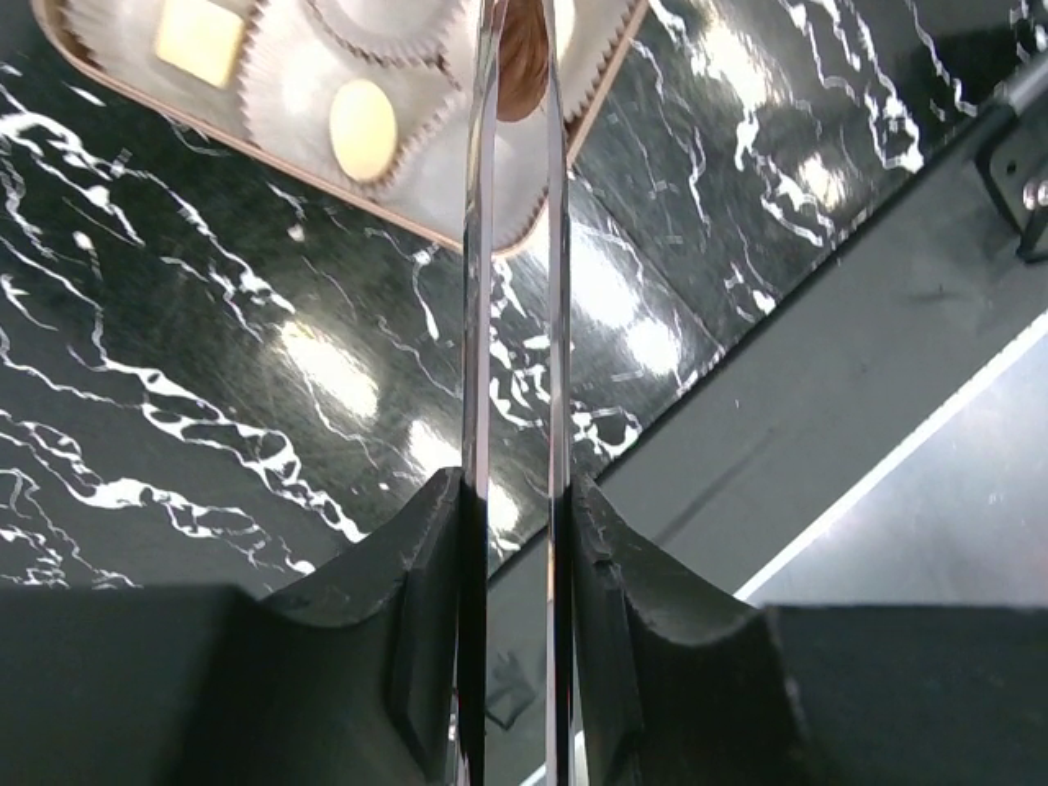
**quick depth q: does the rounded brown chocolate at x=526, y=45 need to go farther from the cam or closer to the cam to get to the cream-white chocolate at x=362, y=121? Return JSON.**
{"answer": "farther"}

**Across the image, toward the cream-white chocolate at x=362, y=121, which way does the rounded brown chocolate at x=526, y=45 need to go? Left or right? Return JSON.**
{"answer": "left"}

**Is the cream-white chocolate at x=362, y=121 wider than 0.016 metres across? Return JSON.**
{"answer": true}

